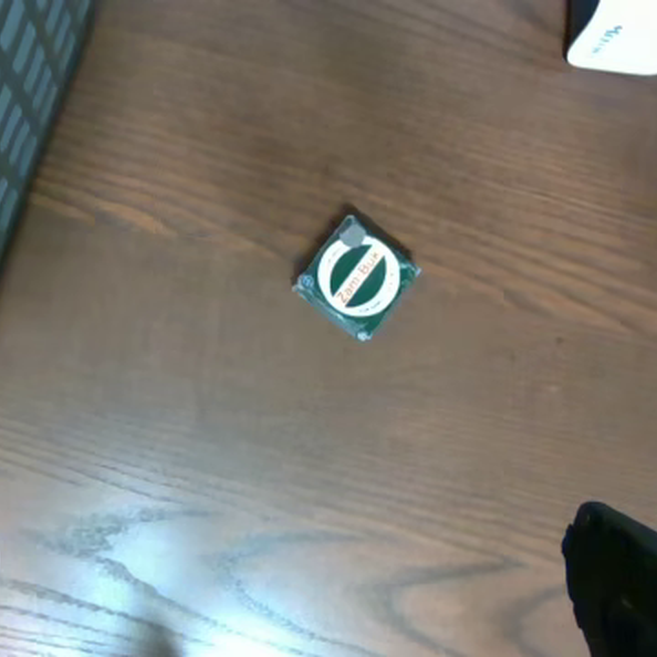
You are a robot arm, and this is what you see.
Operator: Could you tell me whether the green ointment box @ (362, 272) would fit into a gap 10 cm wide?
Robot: Yes.
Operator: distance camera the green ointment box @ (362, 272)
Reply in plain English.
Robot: The estimated depth of the green ointment box @ (362, 272) from the camera is 40.4 cm.
